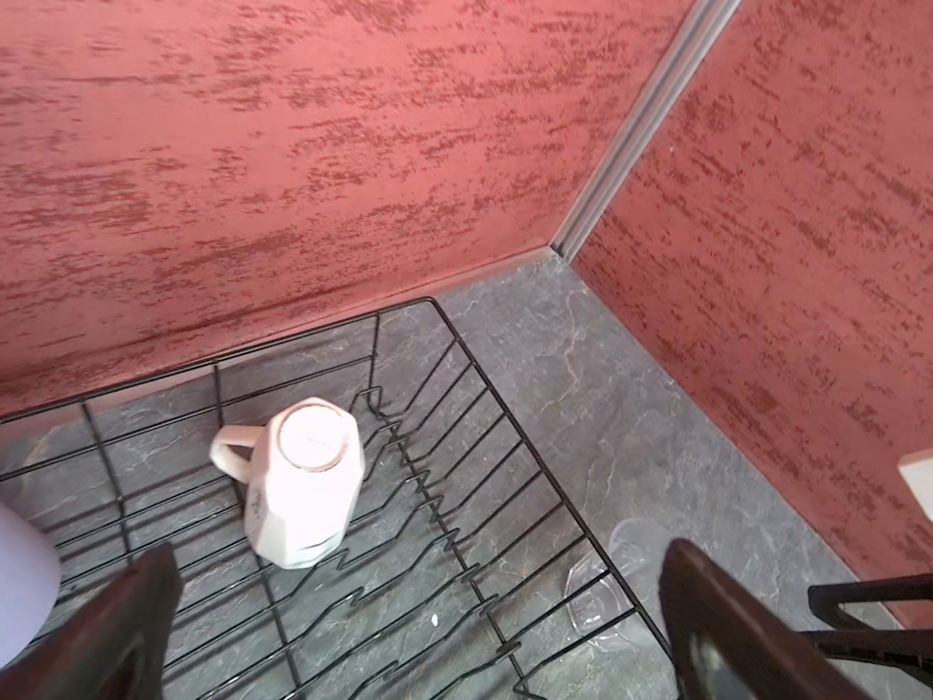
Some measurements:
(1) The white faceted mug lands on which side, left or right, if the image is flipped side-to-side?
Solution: right
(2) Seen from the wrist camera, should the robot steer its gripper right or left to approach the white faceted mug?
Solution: left
